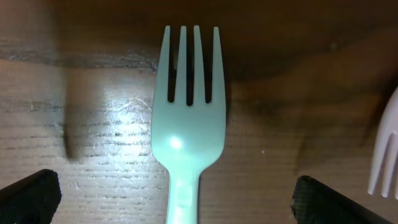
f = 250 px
**Tell me the horizontal and vertical moves to align the end effector with the fork near (186, 118). (Unit: millimetres) Leave out the unit. Positive means right and down.**
(+4, -30)

**What depth does the camera see the fork near (186, 118) at, in millimetres? Leave out the unit.**
86

